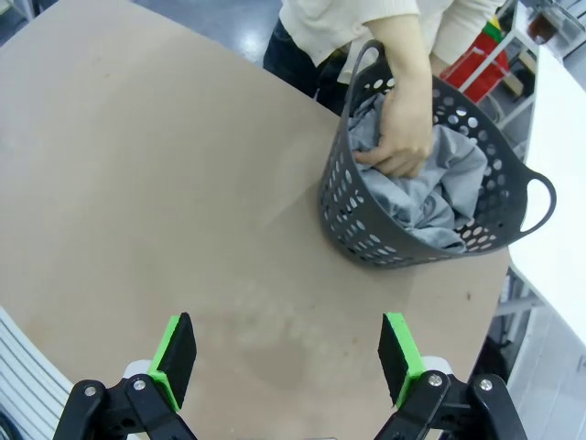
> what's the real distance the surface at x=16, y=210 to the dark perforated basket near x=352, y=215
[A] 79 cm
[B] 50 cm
[B] 50 cm
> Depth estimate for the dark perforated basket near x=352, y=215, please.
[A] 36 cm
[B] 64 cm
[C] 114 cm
[A] 36 cm
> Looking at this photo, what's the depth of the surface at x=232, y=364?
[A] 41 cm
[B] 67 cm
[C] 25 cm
[A] 41 cm
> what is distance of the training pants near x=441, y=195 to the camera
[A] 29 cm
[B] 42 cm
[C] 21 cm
[B] 42 cm
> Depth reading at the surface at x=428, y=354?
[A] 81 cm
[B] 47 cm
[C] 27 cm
[B] 47 cm
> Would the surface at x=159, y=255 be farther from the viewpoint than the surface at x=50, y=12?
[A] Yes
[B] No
[B] No
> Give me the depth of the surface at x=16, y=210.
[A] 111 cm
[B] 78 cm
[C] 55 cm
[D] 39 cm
[D] 39 cm
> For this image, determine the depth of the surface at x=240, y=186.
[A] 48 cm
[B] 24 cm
[A] 48 cm
